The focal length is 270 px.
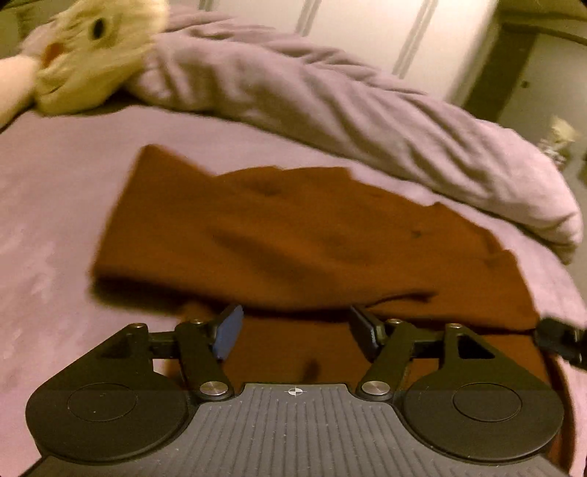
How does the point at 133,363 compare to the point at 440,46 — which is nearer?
the point at 133,363

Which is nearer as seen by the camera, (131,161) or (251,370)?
(251,370)

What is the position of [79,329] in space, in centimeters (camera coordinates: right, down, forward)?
(-14.8, 6.0, 13.8)

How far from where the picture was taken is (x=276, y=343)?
0.176m

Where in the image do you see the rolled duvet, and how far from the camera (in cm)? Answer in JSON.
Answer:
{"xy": [367, 110], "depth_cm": 41.4}

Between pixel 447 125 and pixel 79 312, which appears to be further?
pixel 447 125

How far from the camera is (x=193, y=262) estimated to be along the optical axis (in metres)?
0.190

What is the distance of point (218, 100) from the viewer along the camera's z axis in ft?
1.320

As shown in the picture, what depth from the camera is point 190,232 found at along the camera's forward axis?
0.680 ft

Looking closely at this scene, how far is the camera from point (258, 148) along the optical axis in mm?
380

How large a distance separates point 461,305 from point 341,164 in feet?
0.915

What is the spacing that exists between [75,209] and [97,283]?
0.328ft

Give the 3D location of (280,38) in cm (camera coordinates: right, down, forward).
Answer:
(-3.2, -45.6, 48.8)

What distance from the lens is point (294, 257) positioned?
21.3cm

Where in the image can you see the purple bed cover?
(55, 220)

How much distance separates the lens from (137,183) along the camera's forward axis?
0.669ft

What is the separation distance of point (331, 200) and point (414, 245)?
114 millimetres

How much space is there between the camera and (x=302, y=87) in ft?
1.304

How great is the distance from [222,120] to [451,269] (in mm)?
412
